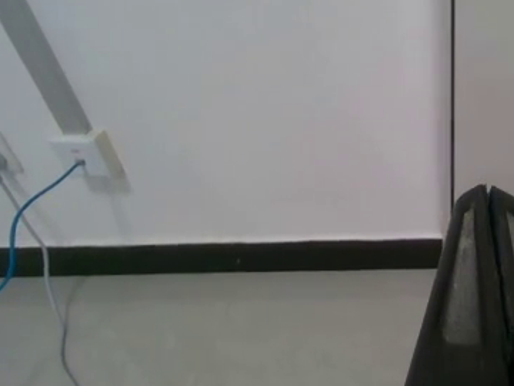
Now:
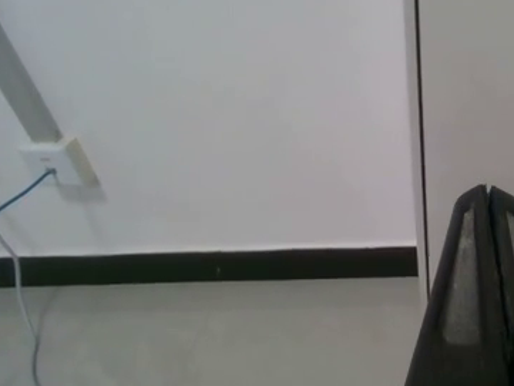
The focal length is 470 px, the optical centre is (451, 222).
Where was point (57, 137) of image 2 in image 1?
[87, 129]
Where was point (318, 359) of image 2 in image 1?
[338, 348]
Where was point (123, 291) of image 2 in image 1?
[146, 281]
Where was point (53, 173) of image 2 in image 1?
[82, 164]
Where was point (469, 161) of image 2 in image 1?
[495, 152]
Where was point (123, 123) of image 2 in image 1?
[149, 116]
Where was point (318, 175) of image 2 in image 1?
[338, 168]
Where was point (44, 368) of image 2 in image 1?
[73, 354]
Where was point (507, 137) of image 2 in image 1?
out of view
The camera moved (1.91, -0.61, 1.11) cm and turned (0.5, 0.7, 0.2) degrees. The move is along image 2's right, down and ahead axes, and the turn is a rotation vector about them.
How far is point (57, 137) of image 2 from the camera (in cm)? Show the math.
In image 1: (87, 129)
Lens distortion: too large to triangulate
Depth by eye ≈ 65.9 cm
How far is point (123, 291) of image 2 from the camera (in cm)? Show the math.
In image 1: (146, 281)
Lens distortion: small
Corrected for the turn = (146, 281) rotated by (-0.5, -0.7, -0.2) degrees = (138, 287)
Disparity in x = 138 − 123 = 15 px
Pixels from centre = 138 − 451 = -313 px
Depth = (focal length × move right − pixels from centre × move ahead) / disparity = (470 × 1.91 − (-313) × 1.11) / 15 = (897.7 − (-347.43)) / 15 = 1245.13 / 15 = 83.0 cm
